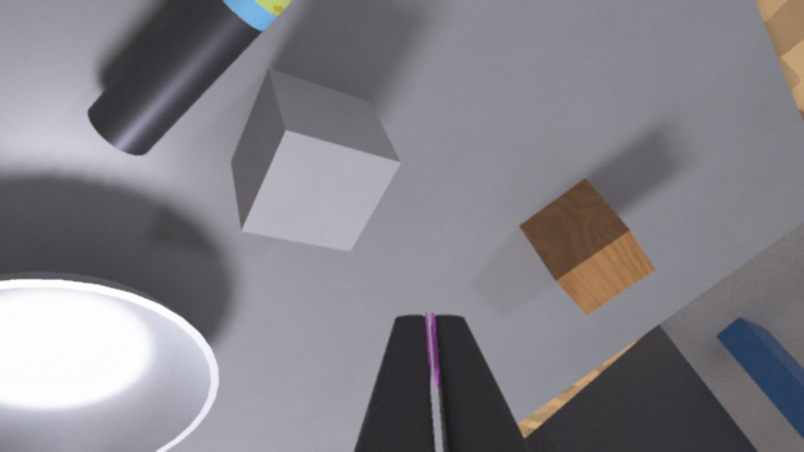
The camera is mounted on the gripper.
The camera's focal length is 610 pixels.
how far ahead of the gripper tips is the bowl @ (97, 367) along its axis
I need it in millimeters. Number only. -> 74
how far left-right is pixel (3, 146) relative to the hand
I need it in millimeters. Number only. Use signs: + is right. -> -133
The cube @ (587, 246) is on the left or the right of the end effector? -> right
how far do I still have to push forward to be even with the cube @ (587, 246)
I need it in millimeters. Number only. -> 98
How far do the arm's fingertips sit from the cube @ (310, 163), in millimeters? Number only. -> 63
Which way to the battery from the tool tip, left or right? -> left
